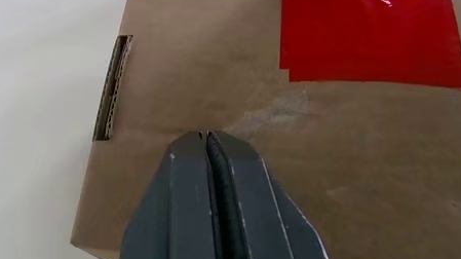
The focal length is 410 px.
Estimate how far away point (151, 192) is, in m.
0.07
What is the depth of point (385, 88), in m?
0.10
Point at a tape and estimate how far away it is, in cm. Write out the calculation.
Position in the image: (372, 24)
Endpoints: (280, 22), (457, 22)
Apparent span = 457 - 280 = 177 px
Real span ~ 4.8 cm
Distance = focal length * real span / apparent span = 410 * 4.8 / 177 = 11.1 cm
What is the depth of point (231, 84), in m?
0.11
